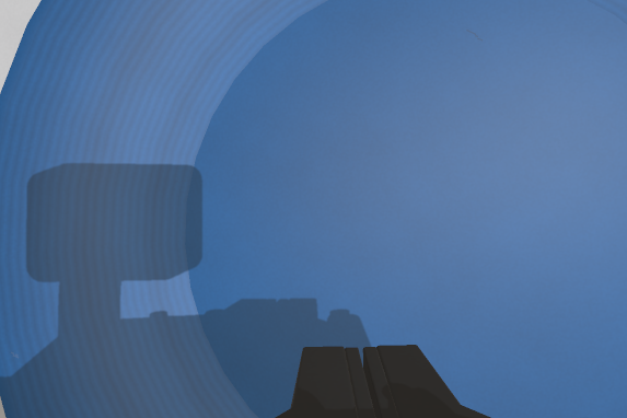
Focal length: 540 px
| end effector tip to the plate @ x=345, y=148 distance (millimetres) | 68 |
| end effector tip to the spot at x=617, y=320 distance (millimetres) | 80 |
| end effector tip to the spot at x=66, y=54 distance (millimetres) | 110 |
